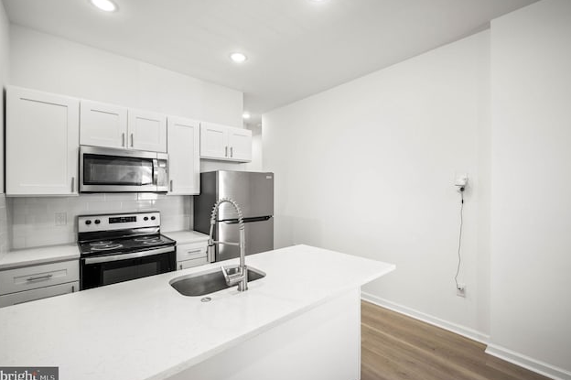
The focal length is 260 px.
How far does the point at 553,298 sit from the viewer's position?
1958 mm

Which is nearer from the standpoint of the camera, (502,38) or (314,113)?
(502,38)

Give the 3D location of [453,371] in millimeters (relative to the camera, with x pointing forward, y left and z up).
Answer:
(2009, -1293, -1395)

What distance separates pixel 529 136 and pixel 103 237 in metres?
3.95

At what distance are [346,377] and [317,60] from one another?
300 cm

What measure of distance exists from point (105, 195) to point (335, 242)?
2862mm

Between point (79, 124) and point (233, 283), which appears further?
point (79, 124)

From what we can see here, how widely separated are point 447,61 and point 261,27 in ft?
6.19

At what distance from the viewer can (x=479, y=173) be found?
96.4 inches

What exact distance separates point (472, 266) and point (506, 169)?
0.95 m

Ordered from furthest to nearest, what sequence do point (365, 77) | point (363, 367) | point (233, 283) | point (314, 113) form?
point (314, 113), point (365, 77), point (363, 367), point (233, 283)

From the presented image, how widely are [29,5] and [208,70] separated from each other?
155 centimetres

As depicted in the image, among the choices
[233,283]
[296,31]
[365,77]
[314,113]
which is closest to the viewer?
[233,283]

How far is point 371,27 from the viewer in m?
2.38

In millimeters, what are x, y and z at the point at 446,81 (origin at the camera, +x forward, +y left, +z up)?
(2686, -1637, 1100)

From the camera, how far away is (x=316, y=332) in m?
1.51

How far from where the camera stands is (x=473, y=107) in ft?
8.18

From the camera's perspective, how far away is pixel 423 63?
2858 mm

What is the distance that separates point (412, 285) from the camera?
292 centimetres

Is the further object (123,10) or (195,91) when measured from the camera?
(195,91)

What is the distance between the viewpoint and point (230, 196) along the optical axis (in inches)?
121

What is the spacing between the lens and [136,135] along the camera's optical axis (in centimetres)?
274

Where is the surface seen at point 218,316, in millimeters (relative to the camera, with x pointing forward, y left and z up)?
(1082, 275, -517)
